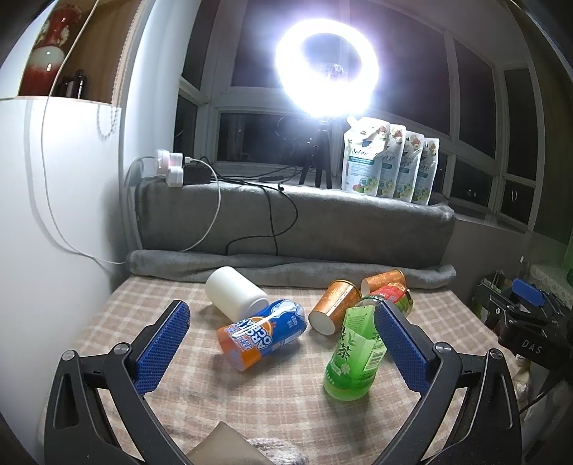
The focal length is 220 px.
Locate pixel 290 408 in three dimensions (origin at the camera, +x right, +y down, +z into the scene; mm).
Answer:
(9, 204, 206)

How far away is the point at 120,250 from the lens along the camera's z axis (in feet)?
1.452

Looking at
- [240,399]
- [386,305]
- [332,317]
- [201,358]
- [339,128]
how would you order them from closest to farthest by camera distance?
1. [386,305]
2. [240,399]
3. [201,358]
4. [332,317]
5. [339,128]

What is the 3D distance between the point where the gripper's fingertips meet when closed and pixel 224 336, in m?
0.172

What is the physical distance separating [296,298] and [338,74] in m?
0.567

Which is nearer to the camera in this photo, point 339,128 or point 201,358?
point 201,358

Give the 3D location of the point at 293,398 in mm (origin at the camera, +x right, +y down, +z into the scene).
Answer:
(13, 199, 220)

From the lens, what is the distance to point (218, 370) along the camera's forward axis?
0.818 ft

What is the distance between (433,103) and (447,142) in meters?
0.282

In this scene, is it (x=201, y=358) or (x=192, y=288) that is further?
(x=192, y=288)

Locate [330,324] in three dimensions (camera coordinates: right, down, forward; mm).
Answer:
(74, 135, 317)

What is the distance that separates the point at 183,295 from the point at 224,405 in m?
0.243

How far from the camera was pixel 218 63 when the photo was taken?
87.5cm

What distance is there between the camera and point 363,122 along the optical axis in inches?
20.25

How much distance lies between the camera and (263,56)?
2.957 feet

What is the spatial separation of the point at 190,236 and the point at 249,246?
5.32 inches

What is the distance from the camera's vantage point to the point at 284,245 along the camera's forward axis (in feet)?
1.568

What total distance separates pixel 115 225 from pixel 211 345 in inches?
14.65

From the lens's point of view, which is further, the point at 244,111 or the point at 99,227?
the point at 244,111

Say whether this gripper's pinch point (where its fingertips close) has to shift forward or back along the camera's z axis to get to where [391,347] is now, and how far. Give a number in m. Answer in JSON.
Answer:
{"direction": "back", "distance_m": 0.048}

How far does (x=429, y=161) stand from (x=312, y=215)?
17.44 inches

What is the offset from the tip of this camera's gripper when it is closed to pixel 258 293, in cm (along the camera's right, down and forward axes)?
(-3.8, 5.1, 19.9)

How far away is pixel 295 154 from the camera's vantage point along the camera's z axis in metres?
1.169

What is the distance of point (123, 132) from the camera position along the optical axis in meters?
0.368

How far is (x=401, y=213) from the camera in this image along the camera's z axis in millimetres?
463

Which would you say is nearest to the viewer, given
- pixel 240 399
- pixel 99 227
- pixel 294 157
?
pixel 240 399

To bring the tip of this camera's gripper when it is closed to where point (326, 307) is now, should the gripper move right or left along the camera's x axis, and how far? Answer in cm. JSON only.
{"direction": "right", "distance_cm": 6.8}
